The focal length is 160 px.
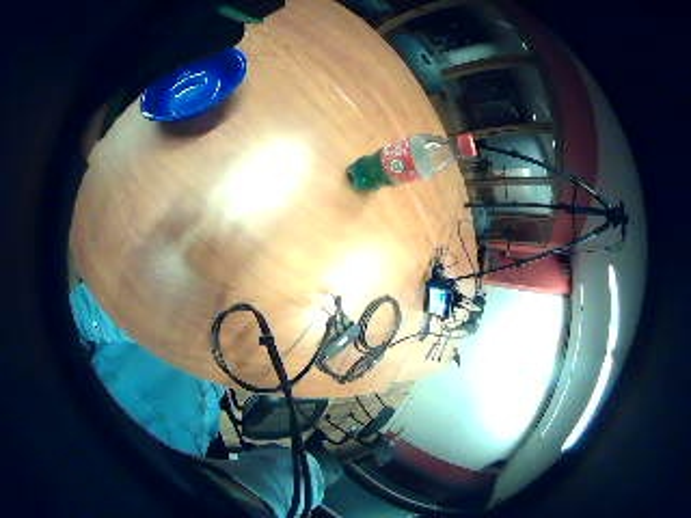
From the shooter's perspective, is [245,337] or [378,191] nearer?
[245,337]

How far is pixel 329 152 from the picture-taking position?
0.28m

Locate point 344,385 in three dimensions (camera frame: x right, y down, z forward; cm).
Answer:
(-1.7, 37.1, 36.2)

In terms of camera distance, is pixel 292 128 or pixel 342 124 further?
pixel 342 124

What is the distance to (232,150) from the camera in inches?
6.80

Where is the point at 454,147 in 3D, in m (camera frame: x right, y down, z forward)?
(0.134, -0.132, 0.165)

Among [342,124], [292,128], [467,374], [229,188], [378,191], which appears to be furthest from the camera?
[467,374]

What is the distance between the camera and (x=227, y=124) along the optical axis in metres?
0.16

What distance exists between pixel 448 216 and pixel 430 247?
0.21 meters

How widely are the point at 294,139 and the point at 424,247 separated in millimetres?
473

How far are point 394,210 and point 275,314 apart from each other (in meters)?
0.35

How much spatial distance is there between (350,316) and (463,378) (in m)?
3.05

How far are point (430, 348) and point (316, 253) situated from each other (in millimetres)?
852

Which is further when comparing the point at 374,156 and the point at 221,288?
the point at 374,156

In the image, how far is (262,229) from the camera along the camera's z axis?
0.714 feet

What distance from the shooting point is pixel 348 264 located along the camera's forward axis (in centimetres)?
32.4

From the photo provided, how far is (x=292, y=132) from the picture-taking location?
22.7cm

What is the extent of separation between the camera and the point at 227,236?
0.19m

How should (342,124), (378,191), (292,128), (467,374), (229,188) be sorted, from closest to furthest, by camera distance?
(229,188), (292,128), (342,124), (378,191), (467,374)

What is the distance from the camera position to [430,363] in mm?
791

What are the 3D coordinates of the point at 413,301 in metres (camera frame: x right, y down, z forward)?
(0.206, 0.170, 0.502)

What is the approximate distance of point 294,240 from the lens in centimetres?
25.1

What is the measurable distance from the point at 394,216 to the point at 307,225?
0.770 ft
